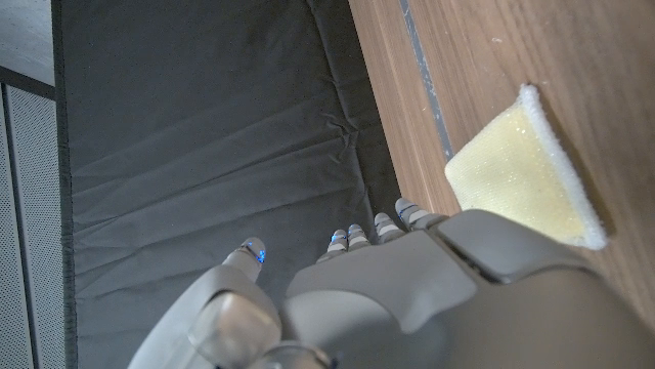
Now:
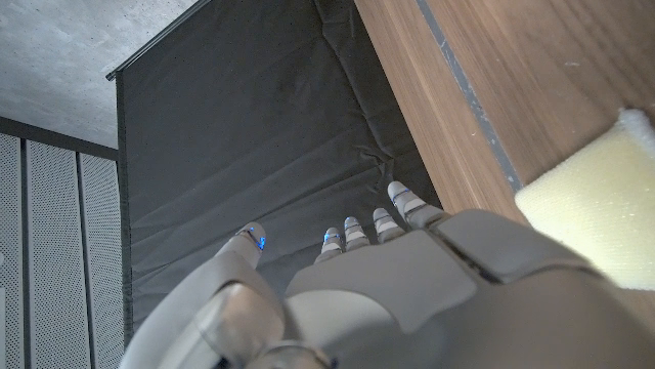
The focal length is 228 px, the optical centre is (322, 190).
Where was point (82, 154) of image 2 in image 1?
[10, 87]
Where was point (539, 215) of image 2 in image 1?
[459, 183]
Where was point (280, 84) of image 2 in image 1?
[250, 36]
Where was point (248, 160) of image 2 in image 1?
[209, 115]
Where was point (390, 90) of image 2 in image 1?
[362, 61]
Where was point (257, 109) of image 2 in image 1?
[222, 60]
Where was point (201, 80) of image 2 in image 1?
[159, 17]
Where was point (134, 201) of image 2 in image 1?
[75, 146]
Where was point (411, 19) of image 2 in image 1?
out of view
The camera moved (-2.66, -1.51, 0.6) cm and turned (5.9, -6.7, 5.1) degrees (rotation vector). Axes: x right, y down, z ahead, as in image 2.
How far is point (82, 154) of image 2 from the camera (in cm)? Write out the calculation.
Same point in image 1: (10, 87)
Lens distortion: small, but non-square pixels can throw off triangulation
Depth by eye ≈ 126.4 cm
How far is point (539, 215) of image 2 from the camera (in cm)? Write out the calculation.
Same point in image 1: (459, 183)
Lens distortion: small
Corrected for the turn = (459, 183) rotated by (-5.9, 6.7, -5.1) degrees = (498, 192)
Shift in x = 498 − 539 = -41 px
Pixels from centre = 498 − 322 = 176 px
Depth = (focal length × move right − pixels from centre × move ahead) / shift = (228 × (-2.66) − 176 × 0.6) / (-41) = (-606.48 − 105.6) / (-41) = -712.08 / (-41) = 17.4 cm
